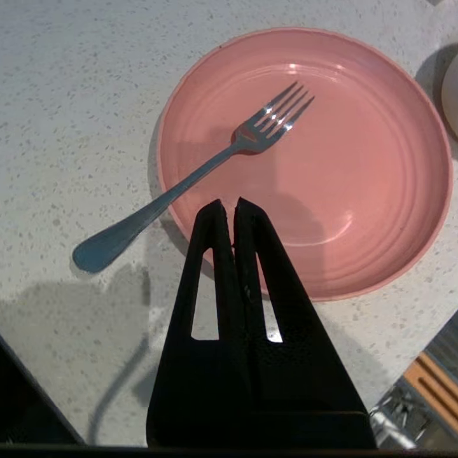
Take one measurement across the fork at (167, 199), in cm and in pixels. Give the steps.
Physical span ≈ 20.4 cm
Endpoints: (77, 268), (309, 94)
Span in the image = √((309 − 77)² + (268 − 94)²) = 290 px
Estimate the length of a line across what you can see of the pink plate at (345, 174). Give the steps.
Physical span ≈ 19.3 cm
Endpoints: (174, 91), (442, 221)
Span in the image = √((442 − 174)² + (221 − 91)²) = 298 px
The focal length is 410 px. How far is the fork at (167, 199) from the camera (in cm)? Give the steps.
Distance from the camera = focal length × physical span ÷ span in the image = 410 × 20.4 ÷ 290 = 28.8 cm
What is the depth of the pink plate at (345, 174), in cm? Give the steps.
Distance from the camera = focal length × physical span ÷ span in the image = 410 × 19.3 ÷ 298 = 26.6 cm
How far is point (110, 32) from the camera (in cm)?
32.2
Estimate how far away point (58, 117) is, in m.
0.304
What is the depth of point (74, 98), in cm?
30.8
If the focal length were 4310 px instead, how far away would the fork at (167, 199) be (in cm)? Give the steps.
Distance from the camera = focal length × physical span ÷ span in the image = 4310 × 20.4 ÷ 290 = 303.2 cm
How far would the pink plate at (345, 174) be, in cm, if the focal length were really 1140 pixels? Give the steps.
Distance from the camera = focal length × physical span ÷ span in the image = 1140 × 19.3 ÷ 298 = 73.8 cm
